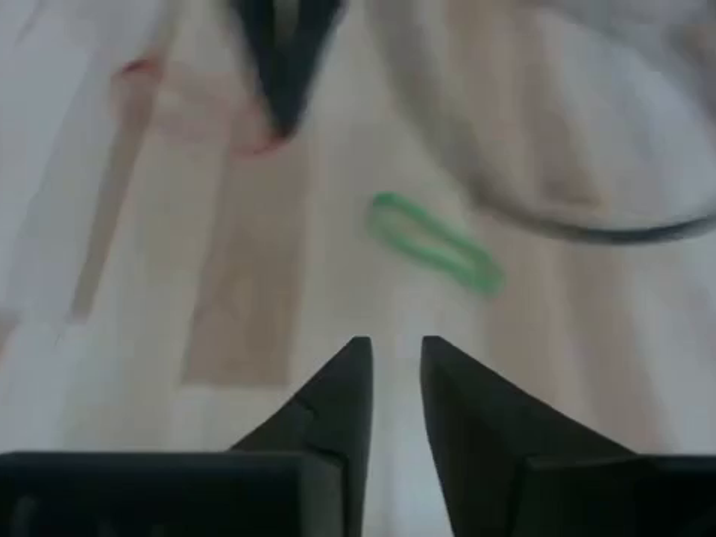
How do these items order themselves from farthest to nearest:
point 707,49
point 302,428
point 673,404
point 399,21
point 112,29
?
1. point 707,49
2. point 399,21
3. point 112,29
4. point 673,404
5. point 302,428

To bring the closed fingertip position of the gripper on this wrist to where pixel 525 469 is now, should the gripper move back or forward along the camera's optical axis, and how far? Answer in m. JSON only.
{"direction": "back", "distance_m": 0.052}

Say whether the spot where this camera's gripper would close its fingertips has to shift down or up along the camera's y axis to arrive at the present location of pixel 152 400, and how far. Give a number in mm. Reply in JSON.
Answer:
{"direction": "down", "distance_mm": 35}

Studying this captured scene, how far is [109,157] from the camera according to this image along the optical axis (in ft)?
0.822

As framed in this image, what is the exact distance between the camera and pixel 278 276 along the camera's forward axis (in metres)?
0.231

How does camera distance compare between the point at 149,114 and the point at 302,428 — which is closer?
the point at 302,428

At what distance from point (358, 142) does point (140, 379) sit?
0.168 m

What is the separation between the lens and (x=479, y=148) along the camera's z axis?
0.288 m

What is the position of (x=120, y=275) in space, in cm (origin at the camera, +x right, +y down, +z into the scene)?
(-10.9, 0.3, 22.0)

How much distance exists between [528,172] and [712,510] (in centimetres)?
26.8

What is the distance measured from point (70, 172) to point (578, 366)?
0.877 ft

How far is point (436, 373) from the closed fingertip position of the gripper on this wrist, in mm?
20

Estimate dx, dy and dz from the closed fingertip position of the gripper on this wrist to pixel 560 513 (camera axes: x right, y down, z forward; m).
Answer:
(0.012, 0.006, -0.059)

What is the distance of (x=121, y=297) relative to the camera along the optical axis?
215mm

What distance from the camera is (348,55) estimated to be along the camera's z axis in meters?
0.311

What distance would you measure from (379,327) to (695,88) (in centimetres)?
29.9

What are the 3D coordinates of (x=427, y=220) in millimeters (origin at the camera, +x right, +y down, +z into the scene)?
(37, -26, 258)

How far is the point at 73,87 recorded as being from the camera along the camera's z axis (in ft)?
0.885

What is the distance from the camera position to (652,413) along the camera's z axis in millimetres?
223

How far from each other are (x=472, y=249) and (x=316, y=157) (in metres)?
0.098

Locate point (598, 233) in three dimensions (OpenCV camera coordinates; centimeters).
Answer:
(13.3, -1.9, 26.9)

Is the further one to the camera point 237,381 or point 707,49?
point 707,49

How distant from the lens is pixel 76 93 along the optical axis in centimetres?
26.8

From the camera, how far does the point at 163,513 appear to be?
0.120ft

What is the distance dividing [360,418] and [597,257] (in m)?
0.231

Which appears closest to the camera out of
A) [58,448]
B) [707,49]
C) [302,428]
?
[302,428]

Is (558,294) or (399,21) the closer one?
(558,294)
